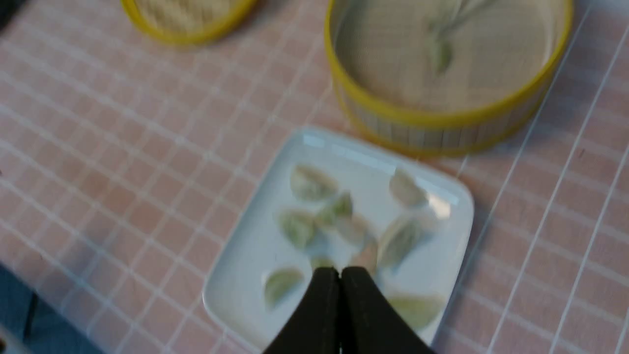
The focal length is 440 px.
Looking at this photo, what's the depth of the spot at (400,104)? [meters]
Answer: ~0.465m
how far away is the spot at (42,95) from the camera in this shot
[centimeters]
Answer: ~63.6cm
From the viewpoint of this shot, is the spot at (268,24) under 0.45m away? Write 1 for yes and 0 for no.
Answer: 0
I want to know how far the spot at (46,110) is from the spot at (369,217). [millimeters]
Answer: ~476mm
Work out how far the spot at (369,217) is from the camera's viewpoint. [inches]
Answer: ~19.2in
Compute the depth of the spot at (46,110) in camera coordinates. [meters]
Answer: ~0.625m
